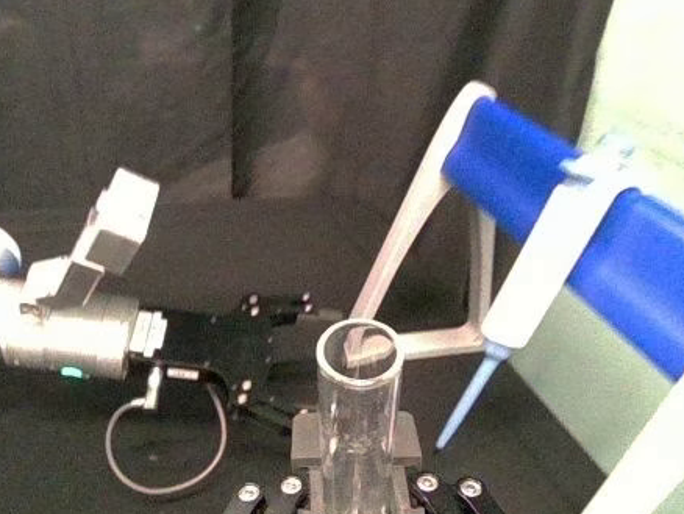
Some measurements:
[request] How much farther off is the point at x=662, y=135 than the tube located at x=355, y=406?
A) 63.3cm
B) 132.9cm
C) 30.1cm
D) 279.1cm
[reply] A)
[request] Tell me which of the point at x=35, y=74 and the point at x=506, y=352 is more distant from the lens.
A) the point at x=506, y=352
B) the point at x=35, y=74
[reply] B)
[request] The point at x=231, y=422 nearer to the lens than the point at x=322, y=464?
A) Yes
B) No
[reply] B)
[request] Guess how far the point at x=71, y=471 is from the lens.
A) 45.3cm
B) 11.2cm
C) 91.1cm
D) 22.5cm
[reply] A)
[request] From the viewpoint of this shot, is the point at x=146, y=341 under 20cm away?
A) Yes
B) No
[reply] B)
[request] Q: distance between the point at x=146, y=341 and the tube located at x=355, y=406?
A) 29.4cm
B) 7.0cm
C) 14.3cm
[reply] A)
